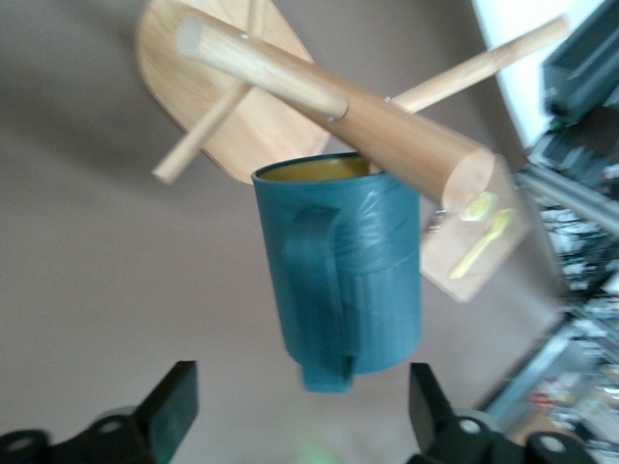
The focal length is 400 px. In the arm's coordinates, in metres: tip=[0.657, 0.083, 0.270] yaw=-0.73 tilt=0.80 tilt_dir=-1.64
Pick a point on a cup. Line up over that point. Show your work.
Cup: at (341, 221)
Spot straight below the gripper: (148, 129)
Offset right in the picture ≈ 0.031 m
Offset up in the picture ≈ 0.054 m, after correcting for the viewing angle (in raw pixels, the point is below the landing spot)
Picture right, in the arm's axes = (cos(yaw), sin(yaw)) = (cos(-0.73), sin(-0.73)) = (0.745, -0.667)
Picture up, in the arm's axes = (-sin(yaw), cos(yaw)) = (0.667, 0.745)
Move = offset right × picture right + offset up × picture up = 0.031 × (0.745, -0.667) + 0.054 × (0.667, 0.745) = (0.059, 0.020) m
Target = tip + move = (0.657, 0.083) + (0.059, 0.020) = (0.716, 0.103) m
Length of the move = √(0.059² + 0.020²) = 0.062 m
Lined up before the move (within 0.02 m)? 0.062 ≥ 0.02, so no
